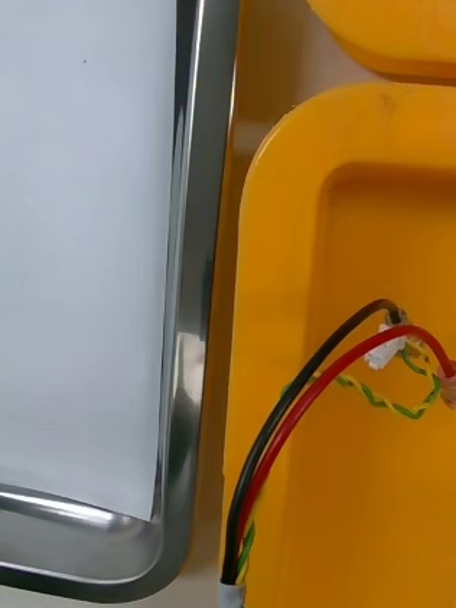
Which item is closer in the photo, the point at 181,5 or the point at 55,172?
the point at 181,5

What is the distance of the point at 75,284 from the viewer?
20.6 cm

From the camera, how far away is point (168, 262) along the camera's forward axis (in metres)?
0.196

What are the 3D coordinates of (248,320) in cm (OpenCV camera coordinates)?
(0.5, 0.4, 13.3)

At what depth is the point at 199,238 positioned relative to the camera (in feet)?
0.565

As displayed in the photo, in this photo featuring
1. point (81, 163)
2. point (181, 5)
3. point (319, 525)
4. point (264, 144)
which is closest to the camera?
point (264, 144)

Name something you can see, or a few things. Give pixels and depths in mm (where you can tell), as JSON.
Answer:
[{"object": "cable", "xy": [334, 373]}, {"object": "tray", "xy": [188, 252], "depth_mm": 175}]

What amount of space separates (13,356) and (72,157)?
0.259ft

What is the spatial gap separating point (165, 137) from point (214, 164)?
32mm

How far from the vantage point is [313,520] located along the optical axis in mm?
216

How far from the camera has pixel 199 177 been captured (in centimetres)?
16.5

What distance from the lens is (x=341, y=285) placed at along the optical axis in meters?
0.193

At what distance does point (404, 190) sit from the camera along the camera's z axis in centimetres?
18.2

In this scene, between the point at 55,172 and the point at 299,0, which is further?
the point at 55,172

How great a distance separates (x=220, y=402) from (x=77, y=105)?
4.43 inches

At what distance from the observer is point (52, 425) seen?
22.3 centimetres

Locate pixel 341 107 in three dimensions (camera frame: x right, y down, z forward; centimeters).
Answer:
(2.3, -3.9, 11.8)

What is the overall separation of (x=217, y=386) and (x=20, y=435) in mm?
86
